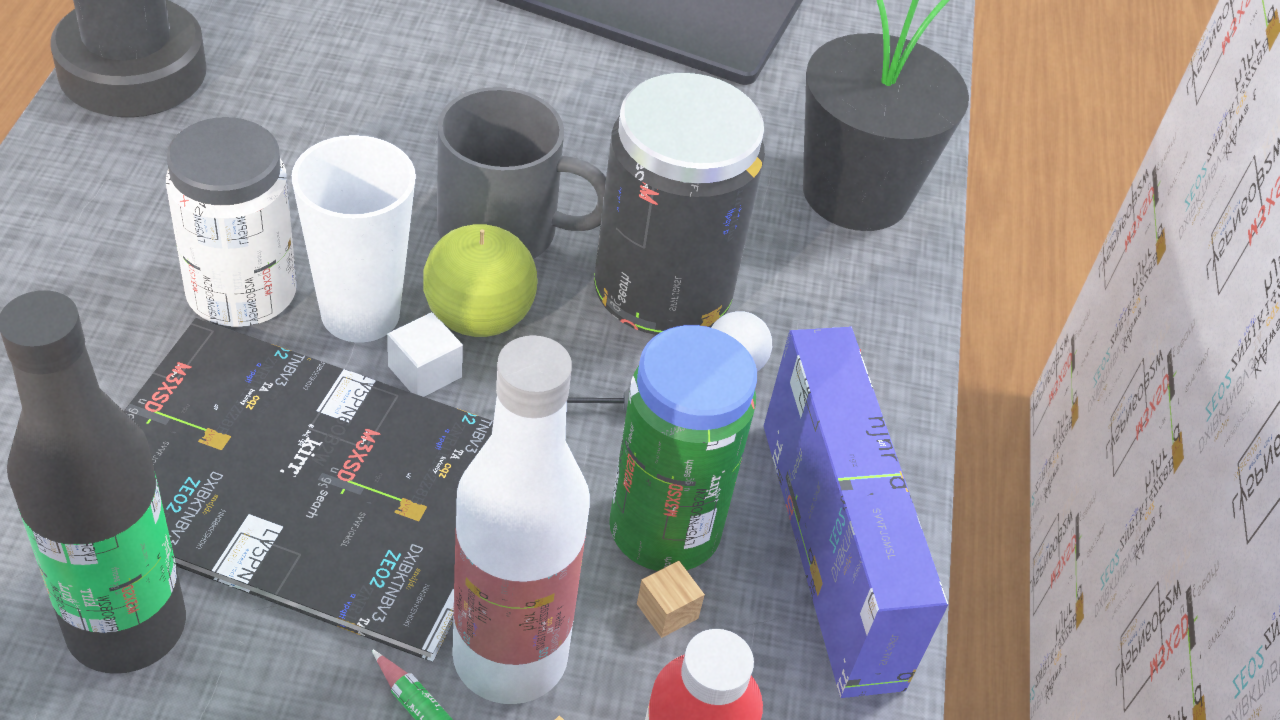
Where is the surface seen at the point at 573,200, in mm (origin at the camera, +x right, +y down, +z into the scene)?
(-45, -107, 1012)

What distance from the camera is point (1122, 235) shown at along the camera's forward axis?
1.595m

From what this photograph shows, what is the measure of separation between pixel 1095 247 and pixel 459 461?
142.7 cm

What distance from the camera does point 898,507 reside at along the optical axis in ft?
2.503

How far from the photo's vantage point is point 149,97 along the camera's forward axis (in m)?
1.007

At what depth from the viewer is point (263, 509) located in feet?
2.671

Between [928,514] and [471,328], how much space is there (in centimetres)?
28.8

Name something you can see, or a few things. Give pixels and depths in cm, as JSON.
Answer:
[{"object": "block", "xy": [425, 355], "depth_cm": 86.8}, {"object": "mug", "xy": [507, 191], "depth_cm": 91.5}]

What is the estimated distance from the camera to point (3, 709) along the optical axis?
0.734m

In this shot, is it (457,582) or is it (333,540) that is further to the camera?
(333,540)

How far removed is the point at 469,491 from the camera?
664 millimetres

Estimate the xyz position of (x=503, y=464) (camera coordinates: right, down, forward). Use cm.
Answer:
(-5.8, 4.4, 64.2)

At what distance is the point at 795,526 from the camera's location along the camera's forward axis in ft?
2.781

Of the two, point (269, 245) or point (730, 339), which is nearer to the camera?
point (730, 339)

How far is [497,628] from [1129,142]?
1.758 metres

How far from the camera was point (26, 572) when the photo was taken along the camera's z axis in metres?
0.784

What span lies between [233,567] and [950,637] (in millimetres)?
1019

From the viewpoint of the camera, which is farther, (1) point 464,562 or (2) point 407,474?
(2) point 407,474
